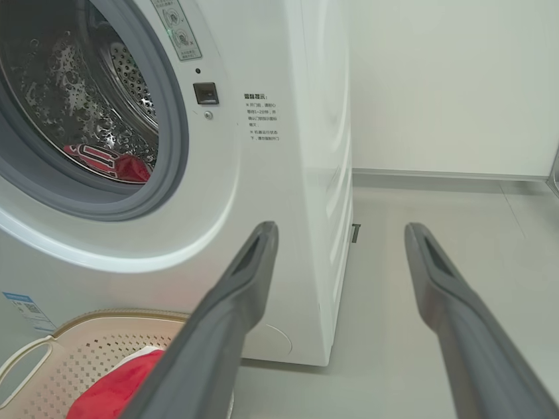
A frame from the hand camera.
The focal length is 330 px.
white washing machine visible? Yep.
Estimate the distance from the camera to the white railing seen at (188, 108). I can't see the white railing here.
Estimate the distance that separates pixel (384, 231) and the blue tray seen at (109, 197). I can't answer that: there isn't a blue tray in the photo.
Locate the cream basket with one point. (37, 360)
